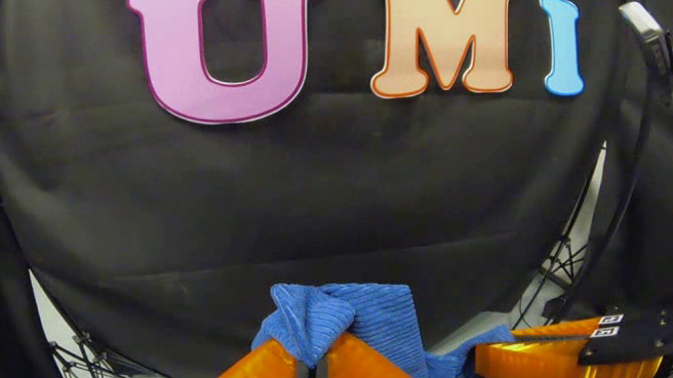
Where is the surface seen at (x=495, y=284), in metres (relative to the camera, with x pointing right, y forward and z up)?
(0.445, 0.804, -0.303)

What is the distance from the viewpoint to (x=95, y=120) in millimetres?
411

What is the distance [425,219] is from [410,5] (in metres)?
0.450

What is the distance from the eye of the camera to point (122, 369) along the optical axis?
0.678m

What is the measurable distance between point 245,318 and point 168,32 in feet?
2.117

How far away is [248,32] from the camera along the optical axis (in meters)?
0.423

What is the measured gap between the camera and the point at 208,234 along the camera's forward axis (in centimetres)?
53.8

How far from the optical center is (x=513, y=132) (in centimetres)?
59.8

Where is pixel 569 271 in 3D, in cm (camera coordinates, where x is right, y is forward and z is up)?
(101.1, 110.8, -41.2)

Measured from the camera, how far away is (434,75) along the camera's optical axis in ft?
1.650

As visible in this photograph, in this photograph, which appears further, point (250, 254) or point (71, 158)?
point (250, 254)

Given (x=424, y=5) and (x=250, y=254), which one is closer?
(x=424, y=5)

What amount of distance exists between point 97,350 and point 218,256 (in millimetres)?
568

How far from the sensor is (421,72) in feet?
1.606

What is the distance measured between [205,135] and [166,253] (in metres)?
0.261

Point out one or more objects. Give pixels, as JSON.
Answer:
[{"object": "blue knitted garment", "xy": [353, 317]}]

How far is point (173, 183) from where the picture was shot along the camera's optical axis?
1.612 ft
